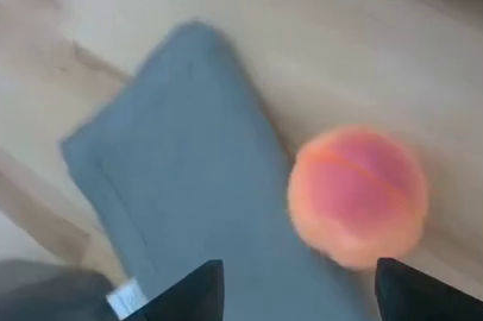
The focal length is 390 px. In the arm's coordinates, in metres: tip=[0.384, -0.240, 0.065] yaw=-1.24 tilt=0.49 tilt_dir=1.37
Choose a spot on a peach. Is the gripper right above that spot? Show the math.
Peach: pixel (359, 195)
Where the gripper would land: (334, 245)
Error right in the picture ≈ 0.010 m
Error up in the picture ≈ 0.020 m
Picture right, in the arm's axes = (cos(yaw), sin(yaw)) = (cos(-1.24), sin(-1.24)) = (0.325, -0.946)
Picture up, in the arm's axes = (-sin(yaw), cos(yaw)) = (0.946, 0.325)
Move = error right × picture right + error up × picture up = 0.010 × (0.325, -0.946) + 0.020 × (0.946, 0.325) = (0.022, -0.003) m
New position = tip + move = (0.384, -0.240) + (0.022, -0.003) = (0.406, -0.243) m
Distance to move = √(0.022² + (-0.003)²) = 0.022 m
Lined up (within 0.02 m)? 0.022 ≥ 0.02, so no
